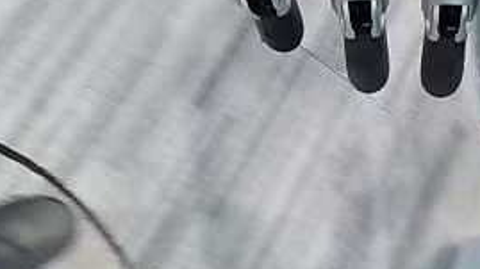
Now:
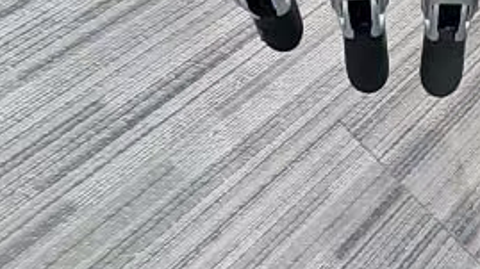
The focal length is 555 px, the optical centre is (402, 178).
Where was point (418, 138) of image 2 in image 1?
out of view
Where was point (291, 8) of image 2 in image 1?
on the gripper
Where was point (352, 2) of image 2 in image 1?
on the gripper
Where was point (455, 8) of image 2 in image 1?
on the gripper
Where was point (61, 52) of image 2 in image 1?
out of view
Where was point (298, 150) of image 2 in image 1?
out of view
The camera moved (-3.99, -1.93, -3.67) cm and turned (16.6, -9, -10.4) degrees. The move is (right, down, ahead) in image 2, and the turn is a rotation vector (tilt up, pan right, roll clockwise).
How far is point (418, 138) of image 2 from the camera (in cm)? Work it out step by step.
In image 1: out of view, so can't triangulate
Depth ≈ 68.3 cm
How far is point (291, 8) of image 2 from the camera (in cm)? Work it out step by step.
In image 1: it moves with the camera, so can't triangulate
Depth ≈ 16.2 cm
